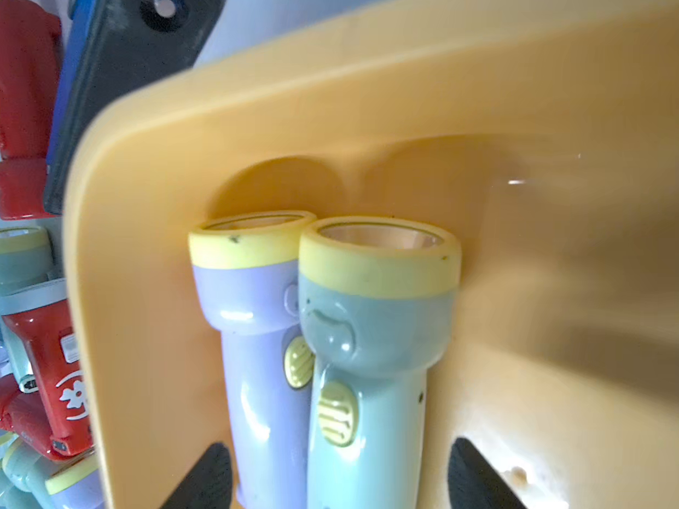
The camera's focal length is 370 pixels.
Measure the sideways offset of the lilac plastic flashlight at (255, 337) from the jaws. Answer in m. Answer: 0.026 left
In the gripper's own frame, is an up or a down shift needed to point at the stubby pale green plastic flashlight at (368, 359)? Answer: up
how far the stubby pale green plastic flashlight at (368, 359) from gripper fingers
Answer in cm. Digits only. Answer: 2.5
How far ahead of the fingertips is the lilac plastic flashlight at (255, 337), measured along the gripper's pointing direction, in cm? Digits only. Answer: 3.6
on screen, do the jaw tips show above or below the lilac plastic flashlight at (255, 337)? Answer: below
